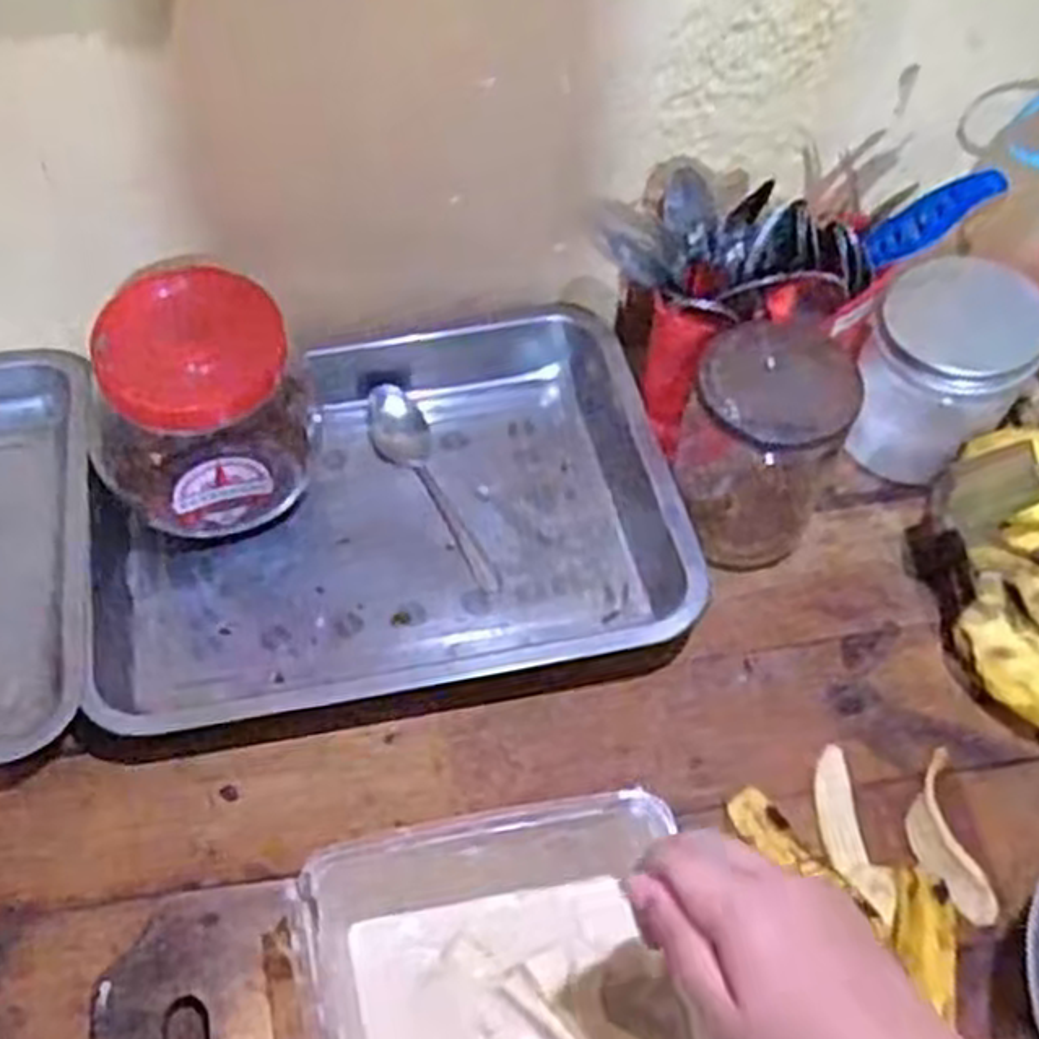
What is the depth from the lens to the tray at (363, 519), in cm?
70.2
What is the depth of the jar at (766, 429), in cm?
64.3
